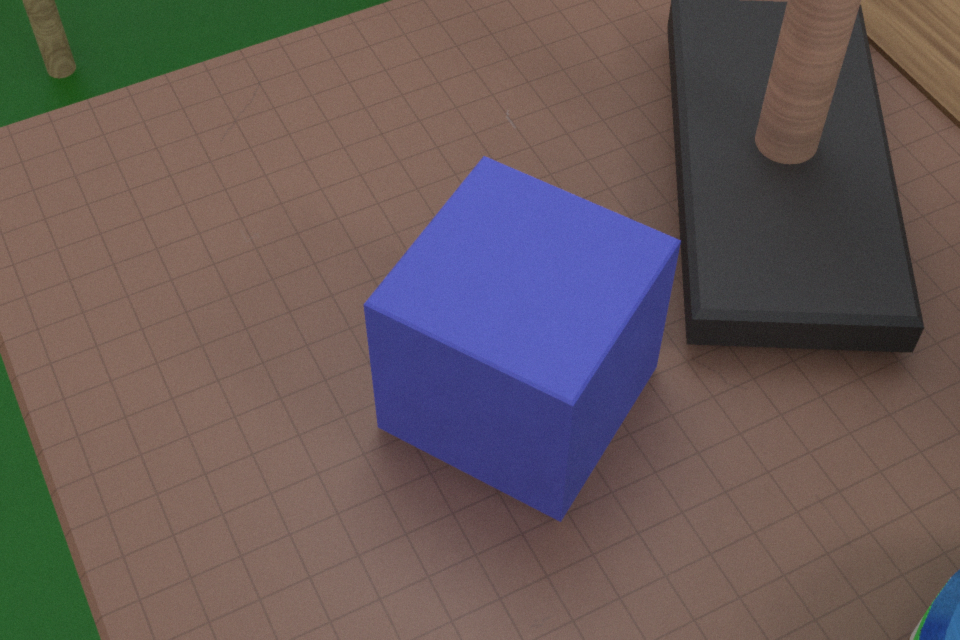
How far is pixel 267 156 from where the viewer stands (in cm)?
38.6

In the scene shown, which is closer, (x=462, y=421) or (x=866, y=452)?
(x=462, y=421)

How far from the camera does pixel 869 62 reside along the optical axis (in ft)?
1.267

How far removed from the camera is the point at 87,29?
4.388 feet

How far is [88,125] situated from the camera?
0.394 meters

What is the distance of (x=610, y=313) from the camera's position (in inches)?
11.26

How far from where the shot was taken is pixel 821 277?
0.337 metres

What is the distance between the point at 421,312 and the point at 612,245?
47 millimetres

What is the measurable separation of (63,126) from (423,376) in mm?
164

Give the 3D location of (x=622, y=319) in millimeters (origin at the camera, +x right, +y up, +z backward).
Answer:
(31, 0, -285)

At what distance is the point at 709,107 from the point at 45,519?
77.5 cm

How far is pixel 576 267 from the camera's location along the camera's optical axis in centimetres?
29.4

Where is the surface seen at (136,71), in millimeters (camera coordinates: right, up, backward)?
(-342, 247, -1300)

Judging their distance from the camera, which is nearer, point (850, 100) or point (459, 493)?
point (459, 493)

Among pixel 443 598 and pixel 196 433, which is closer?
pixel 443 598

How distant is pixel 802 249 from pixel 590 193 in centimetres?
6.6

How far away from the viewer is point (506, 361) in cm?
27.8

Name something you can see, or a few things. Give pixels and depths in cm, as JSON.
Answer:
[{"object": "cube", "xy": [519, 333], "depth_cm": 28.3}]
